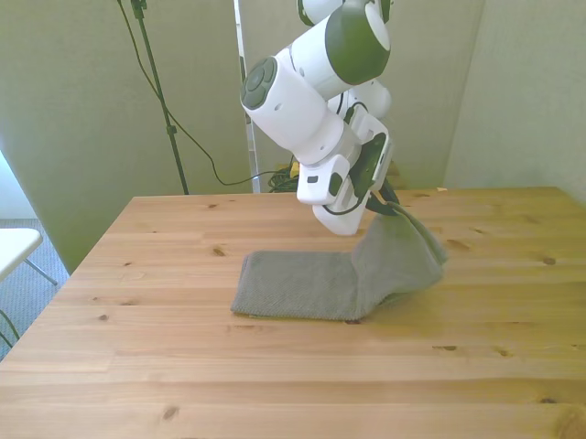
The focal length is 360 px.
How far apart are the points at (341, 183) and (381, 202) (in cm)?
13.1
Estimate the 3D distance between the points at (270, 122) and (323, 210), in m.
0.153
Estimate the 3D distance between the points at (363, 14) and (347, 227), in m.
0.284
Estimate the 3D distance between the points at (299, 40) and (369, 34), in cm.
10.0
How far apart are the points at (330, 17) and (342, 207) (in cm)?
25.5
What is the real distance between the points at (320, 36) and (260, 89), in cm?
10.9
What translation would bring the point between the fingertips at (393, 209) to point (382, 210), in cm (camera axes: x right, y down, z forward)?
-2.5, 0.2, -1.9
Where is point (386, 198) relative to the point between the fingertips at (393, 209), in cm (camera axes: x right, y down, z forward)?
-1.8, -2.0, -2.5
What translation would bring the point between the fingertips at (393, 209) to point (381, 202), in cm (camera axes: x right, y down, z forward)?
-3.2, -1.1, -4.3
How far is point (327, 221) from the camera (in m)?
0.549
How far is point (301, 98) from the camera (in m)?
0.449
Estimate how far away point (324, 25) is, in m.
0.461
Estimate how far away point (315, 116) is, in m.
0.465
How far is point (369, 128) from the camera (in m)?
0.580
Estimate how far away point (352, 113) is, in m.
0.571
